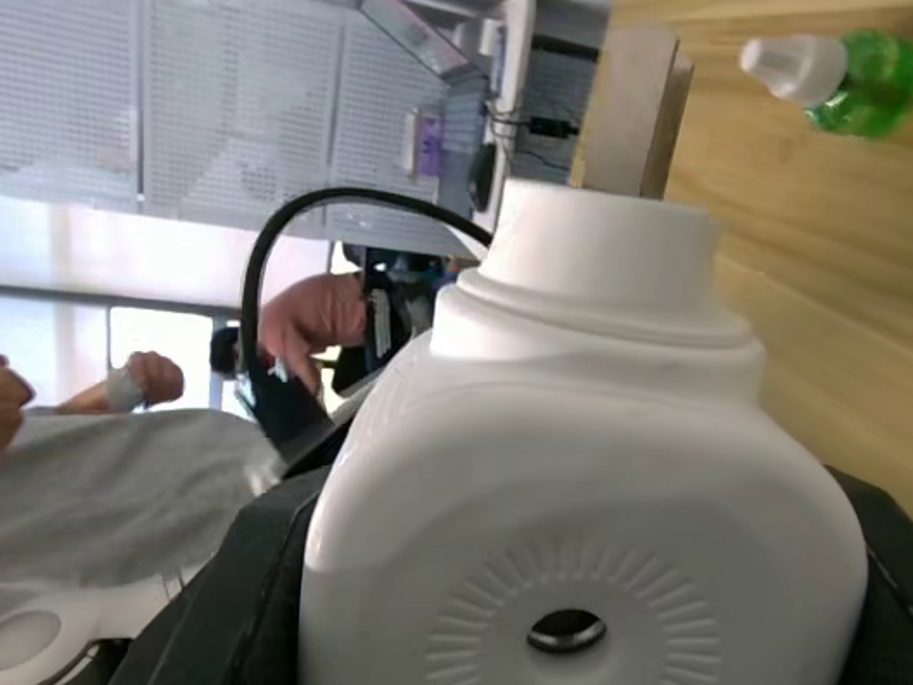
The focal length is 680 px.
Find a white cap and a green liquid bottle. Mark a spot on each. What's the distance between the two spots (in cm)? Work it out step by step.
White cap: at (801, 68), depth ≈ 29.2 cm
Green liquid bottle: at (858, 82), depth ≈ 29.2 cm
Offset in the image plane ≈ 2.6 cm
Depth offset = 29.2 − 29.2 = 0.0 cm
Straight-line distance = √(offset in the image plane² + depth offset²) = √(2.6² + 0.0²) = 2.6 cm
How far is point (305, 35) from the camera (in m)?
1.194
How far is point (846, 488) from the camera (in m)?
0.080
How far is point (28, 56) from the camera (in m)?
1.106
